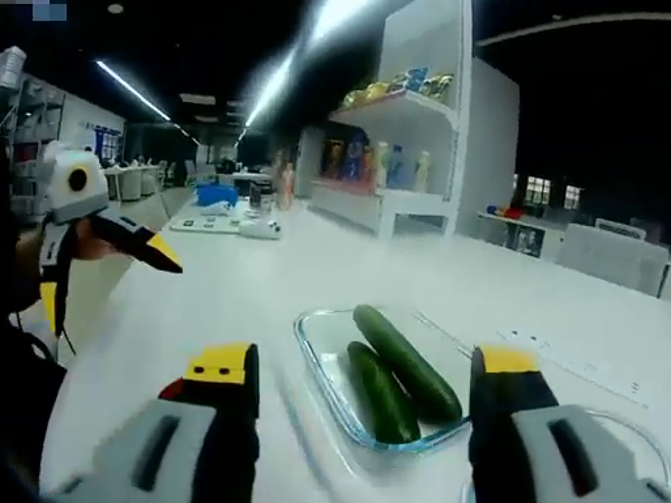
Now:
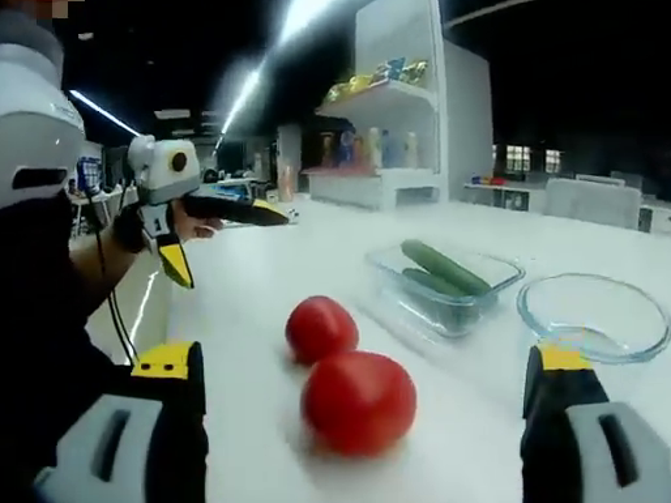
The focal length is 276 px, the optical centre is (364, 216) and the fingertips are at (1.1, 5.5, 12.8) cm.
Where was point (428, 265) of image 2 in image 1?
[378, 347]
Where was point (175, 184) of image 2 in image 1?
[74, 205]
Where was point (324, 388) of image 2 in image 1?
out of view
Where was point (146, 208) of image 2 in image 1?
[50, 227]
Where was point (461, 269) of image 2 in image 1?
[419, 361]
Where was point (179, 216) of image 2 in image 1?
[88, 236]
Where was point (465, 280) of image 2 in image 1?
[419, 380]
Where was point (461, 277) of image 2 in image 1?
[415, 375]
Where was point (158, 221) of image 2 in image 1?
[53, 246]
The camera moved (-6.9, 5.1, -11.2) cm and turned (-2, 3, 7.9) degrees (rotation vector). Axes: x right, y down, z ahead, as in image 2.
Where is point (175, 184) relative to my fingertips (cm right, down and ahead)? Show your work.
Match in image 1: (74, 205)
Lens distortion: too large to triangulate
Estimated depth ≈ 24.3 cm
Right of the camera ≈ -20.2 cm
Down from the camera ≈ -3.4 cm
From the fingertips = (right, down, depth) - fingertips = (-20.2, -3.4, 24.3) - (1.1, 5.5, 12.8) = (-21.3, -8.9, 11.5) cm
Between the fingers? no
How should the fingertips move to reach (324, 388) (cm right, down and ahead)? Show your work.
Match in image 1: out of view, so can't triangulate
Estimated depth ≈ 13.3 cm
Right of the camera ≈ -2.3 cm
Down from the camera ≈ 9.7 cm
From the fingertips = (right, down, depth) - fingertips = (-2.3, 9.7, 13.3) - (1.1, 5.5, 12.8) = (-3.4, 4.2, 0.5) cm
Between the fingers? no
